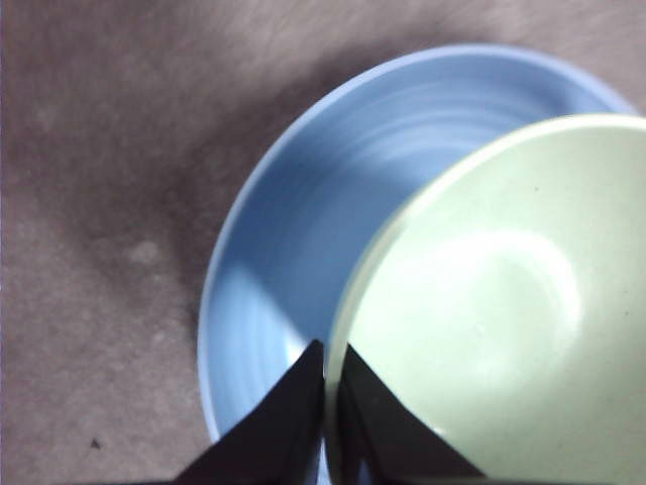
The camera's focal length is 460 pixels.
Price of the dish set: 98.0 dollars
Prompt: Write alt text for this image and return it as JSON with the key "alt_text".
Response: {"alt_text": "Close view of a gripper at the edge of a pale green dish above a blue dish on a brownish-grey surface"}

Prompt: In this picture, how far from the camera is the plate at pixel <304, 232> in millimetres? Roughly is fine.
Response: 167

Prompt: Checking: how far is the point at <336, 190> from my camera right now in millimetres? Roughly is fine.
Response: 171

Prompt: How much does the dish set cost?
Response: The dish set costs 98.0 dollars.

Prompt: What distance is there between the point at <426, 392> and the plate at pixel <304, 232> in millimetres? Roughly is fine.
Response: 70

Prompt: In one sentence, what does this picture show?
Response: A dark gripper is at the rim of a pale green dish, with a blue dish beneath it on a mottled brown-grey surface.

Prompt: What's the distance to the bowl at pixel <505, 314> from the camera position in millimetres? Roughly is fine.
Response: 169

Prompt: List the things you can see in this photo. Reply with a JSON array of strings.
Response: ["pale green dish", "blue dish", "dark gripper fingers", "mottled brown-grey surface"]

